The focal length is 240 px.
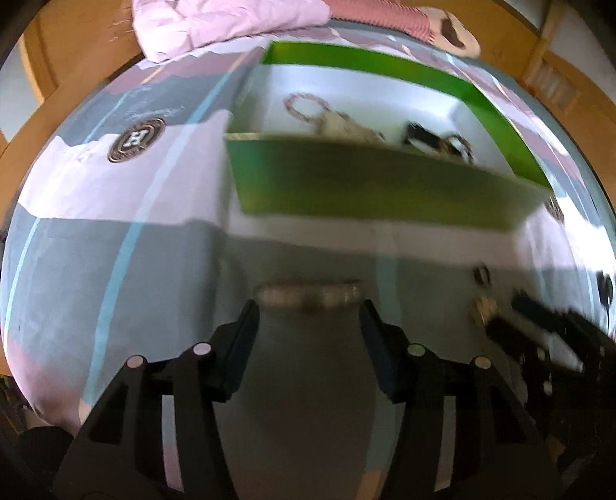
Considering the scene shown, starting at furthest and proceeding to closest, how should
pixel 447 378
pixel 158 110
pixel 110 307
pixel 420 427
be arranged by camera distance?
pixel 158 110
pixel 110 307
pixel 447 378
pixel 420 427

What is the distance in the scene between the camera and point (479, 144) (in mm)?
227

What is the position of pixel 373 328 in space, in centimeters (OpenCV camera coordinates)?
(2.6, 3.3, 8.6)

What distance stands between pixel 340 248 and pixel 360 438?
12.8cm

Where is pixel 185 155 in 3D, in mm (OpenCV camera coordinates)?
(-117, -85, 193)

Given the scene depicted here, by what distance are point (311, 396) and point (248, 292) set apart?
0.245ft

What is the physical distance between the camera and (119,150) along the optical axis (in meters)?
0.197

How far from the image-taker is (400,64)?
8.35 inches

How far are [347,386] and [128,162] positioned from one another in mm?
285

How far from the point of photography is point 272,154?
117mm

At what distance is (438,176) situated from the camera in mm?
126

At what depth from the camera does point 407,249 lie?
6.52 inches

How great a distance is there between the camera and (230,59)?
31.6cm

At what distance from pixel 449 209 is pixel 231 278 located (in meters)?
0.163

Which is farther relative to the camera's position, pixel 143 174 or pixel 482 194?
pixel 143 174

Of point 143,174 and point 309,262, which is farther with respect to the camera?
point 143,174

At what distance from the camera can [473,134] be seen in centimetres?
23.5

